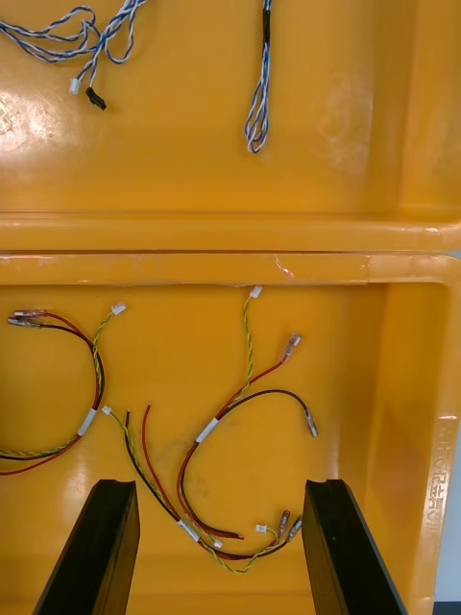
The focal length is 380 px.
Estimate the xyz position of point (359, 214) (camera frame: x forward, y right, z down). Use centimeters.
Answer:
(24.8, 9.0, -6.1)

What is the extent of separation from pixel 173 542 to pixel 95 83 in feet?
1.091

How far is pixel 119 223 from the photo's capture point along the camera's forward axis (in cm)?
18.5

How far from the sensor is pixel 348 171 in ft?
0.795

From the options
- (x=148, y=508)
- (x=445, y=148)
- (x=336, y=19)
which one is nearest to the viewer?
(x=445, y=148)

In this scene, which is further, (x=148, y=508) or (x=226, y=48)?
(x=148, y=508)

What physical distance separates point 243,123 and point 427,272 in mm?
139

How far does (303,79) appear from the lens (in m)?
0.229

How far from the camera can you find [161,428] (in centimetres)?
27.8

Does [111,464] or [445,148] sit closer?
[445,148]

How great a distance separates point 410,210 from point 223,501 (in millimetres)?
247

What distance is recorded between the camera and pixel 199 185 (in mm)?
241

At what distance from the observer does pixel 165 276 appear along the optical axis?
19.0 cm

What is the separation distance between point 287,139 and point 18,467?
0.300 metres

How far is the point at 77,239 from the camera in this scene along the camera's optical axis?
0.607ft

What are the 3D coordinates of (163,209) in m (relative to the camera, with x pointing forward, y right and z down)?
(0.244, -0.038, -0.063)

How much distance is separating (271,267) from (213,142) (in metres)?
0.099

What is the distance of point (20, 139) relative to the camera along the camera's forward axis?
23.2cm

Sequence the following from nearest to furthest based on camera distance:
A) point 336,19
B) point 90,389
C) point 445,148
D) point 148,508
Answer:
point 445,148
point 336,19
point 90,389
point 148,508

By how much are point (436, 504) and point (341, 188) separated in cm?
20.0

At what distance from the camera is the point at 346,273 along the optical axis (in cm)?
19.1

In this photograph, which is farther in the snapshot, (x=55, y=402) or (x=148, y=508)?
(x=148, y=508)

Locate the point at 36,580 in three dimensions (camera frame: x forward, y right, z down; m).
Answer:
(0.305, -0.152, 0.223)
